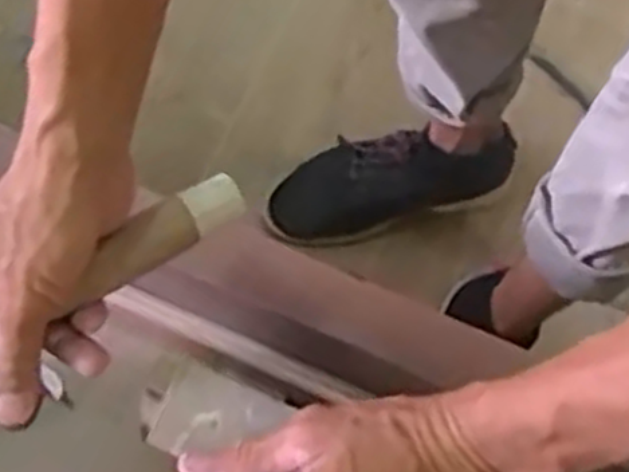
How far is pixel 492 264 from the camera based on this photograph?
1.092 meters

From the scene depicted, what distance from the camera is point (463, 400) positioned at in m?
0.420

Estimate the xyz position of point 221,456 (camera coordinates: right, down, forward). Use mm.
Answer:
(-40, 94, 440)

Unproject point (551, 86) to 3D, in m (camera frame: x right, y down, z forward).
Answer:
(0.277, -0.176, 1.183)

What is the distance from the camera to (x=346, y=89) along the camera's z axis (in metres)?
1.149

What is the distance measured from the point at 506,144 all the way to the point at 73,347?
2.221 feet

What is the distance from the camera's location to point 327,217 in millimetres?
1033

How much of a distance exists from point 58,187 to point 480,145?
66.2cm

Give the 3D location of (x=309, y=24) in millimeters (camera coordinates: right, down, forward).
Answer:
(-7, -249, 1171)

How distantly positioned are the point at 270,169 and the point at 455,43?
1.156 ft

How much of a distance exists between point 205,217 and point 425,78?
1.389 feet

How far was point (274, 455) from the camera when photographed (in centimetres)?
43.5

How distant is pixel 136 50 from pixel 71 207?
7.0 cm

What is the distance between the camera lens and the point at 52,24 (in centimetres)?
37.8

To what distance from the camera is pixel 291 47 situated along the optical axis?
1.156 metres

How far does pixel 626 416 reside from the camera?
36.4 cm

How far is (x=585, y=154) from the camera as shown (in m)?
0.751
